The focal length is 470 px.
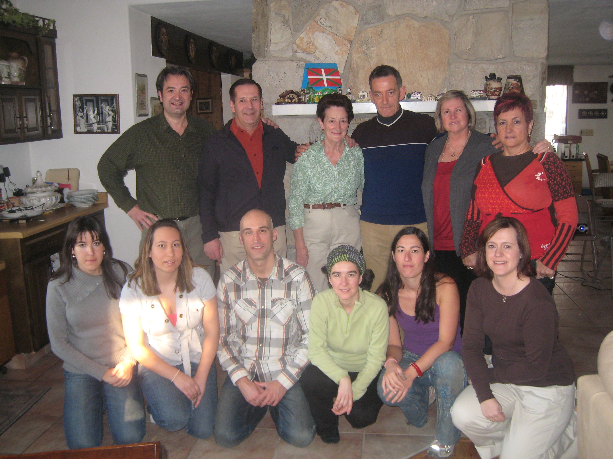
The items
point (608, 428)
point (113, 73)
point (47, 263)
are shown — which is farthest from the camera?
point (113, 73)

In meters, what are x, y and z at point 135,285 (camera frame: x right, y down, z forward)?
(-0.73, 0.24, 1.98)

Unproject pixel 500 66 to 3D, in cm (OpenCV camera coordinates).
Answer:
(120, -100, 287)

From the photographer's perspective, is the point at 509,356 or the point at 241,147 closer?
the point at 509,356

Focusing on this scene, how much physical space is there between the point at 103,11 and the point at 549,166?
328 centimetres

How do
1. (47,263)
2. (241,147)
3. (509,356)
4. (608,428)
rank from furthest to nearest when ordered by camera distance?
1. (47,263)
2. (241,147)
3. (509,356)
4. (608,428)

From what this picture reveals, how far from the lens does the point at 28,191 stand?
3.17 meters

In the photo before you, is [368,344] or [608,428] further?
[368,344]

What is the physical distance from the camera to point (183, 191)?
2471mm

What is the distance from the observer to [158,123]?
97.3 inches

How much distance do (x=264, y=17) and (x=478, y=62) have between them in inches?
55.3

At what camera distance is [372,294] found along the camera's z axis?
2.01 meters

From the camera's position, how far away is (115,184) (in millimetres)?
2502

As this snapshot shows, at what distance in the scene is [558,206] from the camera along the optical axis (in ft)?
6.41

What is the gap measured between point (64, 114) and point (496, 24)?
10.5 ft

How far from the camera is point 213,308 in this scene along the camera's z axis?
6.70 feet

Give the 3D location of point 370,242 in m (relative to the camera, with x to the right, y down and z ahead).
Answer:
(0.33, 0.07, 2.44)

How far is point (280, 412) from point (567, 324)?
235cm

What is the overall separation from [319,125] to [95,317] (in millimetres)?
1873

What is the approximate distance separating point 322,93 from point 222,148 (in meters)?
0.87

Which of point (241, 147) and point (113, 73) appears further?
point (113, 73)

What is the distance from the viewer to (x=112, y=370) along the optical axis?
196cm

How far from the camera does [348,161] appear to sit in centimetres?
235
